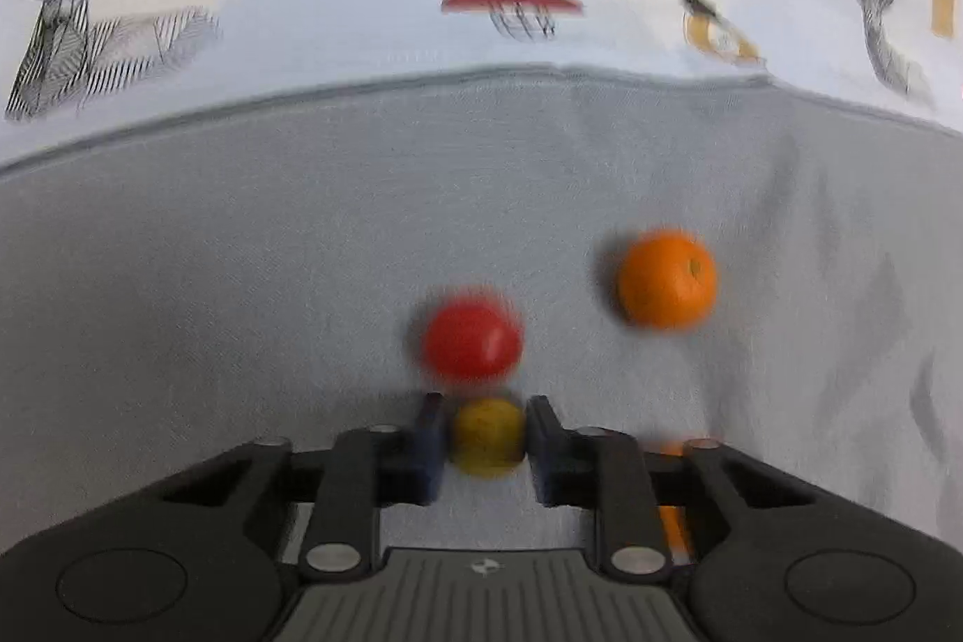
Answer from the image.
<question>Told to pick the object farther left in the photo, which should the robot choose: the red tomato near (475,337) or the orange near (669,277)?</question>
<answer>The red tomato</answer>
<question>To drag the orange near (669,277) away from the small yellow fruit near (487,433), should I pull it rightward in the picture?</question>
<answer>Yes</answer>
